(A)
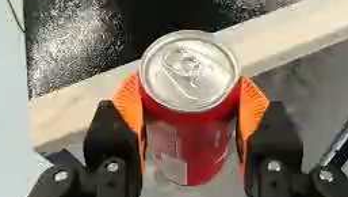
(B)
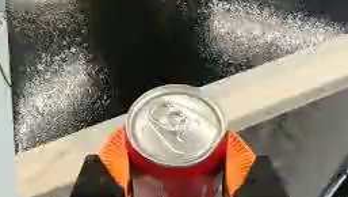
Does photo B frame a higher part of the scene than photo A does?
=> Yes
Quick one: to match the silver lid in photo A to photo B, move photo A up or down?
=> Down
